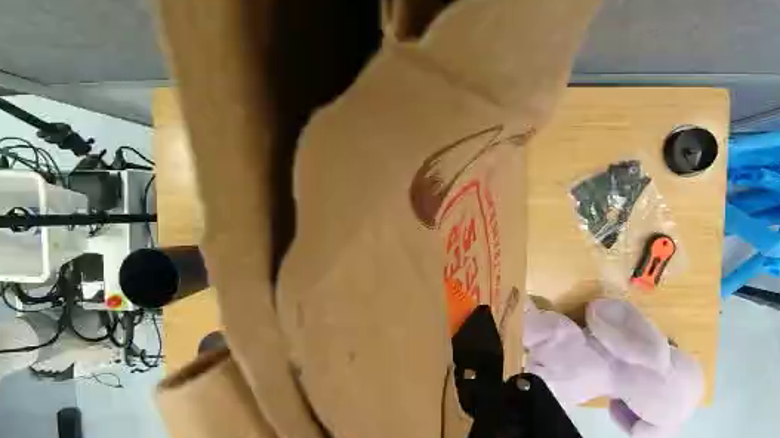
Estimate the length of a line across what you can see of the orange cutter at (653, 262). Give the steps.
Actual size ≈ 10.4 cm
Endpoints: (641, 287), (667, 236)
Apparent size = sqrt((667 - 641)^2 + (287 - 236)^2) = 57 px
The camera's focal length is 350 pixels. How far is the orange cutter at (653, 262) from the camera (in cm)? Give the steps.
Depth = focal length * actual size / apparent size = 350 * 10.4 / 57 = 63.9 cm
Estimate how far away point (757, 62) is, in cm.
61.1
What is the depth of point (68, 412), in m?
1.407
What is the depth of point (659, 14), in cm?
46.2
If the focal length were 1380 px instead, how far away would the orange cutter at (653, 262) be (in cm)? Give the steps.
Depth = focal length * actual size / apparent size = 1380 * 10.4 / 57 = 251.8 cm
